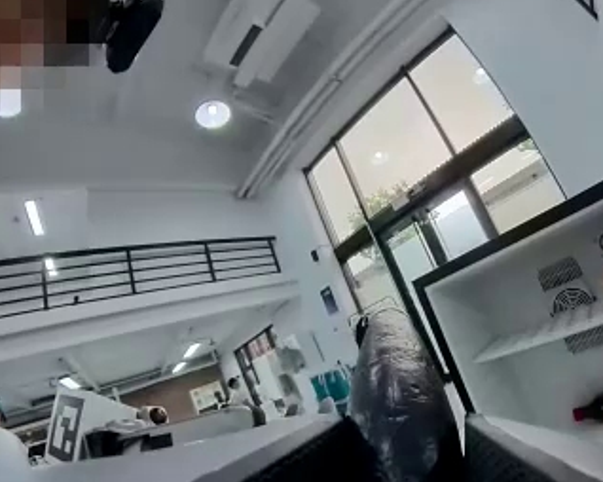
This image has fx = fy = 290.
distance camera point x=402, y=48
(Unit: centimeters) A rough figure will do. 351
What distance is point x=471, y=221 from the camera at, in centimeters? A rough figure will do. 309
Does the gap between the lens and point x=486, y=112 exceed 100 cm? Yes
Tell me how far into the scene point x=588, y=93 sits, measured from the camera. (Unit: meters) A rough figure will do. 1.70
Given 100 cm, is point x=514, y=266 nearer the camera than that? Yes
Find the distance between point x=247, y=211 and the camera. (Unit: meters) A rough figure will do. 5.56
